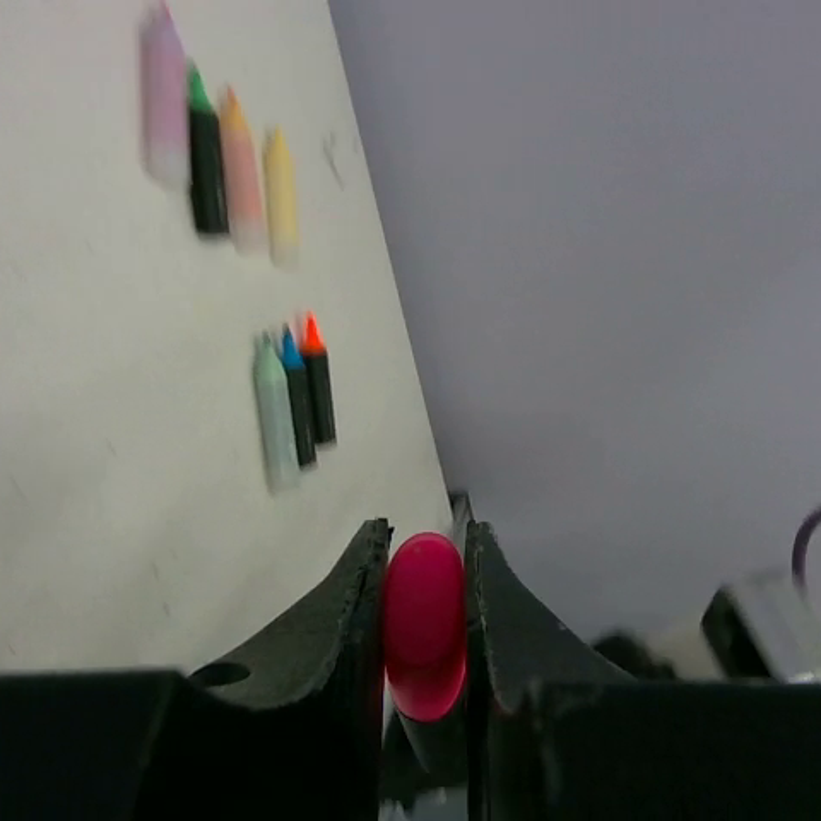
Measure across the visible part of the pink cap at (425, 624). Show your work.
Real span ≈ 3.3 cm
Edge pixels: (425, 532), (425, 722)
Apparent span = 722 − 532 = 190 px
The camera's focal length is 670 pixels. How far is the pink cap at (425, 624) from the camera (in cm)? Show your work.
Depth = focal length × real span / apparent span = 670 × 3.3 / 190 = 11.6 cm
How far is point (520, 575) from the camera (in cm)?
92.1
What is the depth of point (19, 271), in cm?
26.9
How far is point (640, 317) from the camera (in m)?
0.744
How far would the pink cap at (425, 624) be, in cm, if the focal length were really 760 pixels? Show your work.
Depth = focal length × real span / apparent span = 760 × 3.3 / 190 = 13.2 cm
